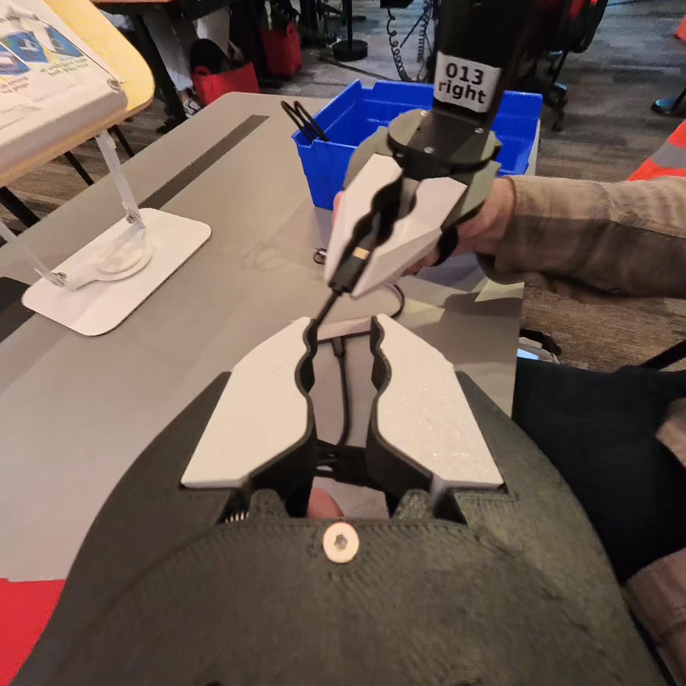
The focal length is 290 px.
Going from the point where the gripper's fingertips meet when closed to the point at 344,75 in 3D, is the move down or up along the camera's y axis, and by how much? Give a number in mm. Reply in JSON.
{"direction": "up", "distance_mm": 2525}

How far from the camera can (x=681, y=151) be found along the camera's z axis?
2.975ft

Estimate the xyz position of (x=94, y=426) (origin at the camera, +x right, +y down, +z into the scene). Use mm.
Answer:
(-248, 84, 287)

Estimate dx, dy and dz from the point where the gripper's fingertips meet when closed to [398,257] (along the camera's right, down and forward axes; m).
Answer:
(0.031, -0.037, 0.017)

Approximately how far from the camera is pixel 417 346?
0.105 meters

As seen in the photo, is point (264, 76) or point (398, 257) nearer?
point (398, 257)

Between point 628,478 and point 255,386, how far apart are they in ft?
1.172

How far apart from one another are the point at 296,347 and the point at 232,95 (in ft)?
3.081

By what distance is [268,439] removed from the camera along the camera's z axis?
7.1cm

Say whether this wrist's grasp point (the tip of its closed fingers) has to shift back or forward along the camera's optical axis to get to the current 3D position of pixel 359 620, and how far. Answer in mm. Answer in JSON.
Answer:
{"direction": "back", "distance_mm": 102}

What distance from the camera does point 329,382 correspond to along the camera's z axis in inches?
11.75

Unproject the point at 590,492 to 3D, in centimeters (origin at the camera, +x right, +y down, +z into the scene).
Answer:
(23.4, 14.2, 27.3)

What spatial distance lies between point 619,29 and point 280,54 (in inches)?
136.08

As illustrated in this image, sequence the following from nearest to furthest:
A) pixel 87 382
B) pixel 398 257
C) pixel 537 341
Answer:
pixel 398 257
pixel 87 382
pixel 537 341

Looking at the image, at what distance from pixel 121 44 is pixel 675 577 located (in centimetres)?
72.3

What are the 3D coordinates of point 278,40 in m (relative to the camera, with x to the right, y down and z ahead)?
(-0.584, -2.727, 2.592)

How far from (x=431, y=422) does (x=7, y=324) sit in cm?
53.8

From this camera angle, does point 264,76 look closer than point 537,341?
No

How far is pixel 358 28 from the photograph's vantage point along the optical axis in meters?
3.604

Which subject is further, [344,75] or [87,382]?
[344,75]

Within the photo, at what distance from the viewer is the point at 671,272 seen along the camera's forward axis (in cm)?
26.4

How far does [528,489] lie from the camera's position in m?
0.061

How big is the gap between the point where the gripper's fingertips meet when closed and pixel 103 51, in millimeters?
444

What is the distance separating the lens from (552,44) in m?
1.645

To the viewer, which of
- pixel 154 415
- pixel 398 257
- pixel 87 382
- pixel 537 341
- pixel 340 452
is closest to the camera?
pixel 398 257

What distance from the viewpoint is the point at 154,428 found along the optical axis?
0.283 meters

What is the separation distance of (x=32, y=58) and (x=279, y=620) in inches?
19.01
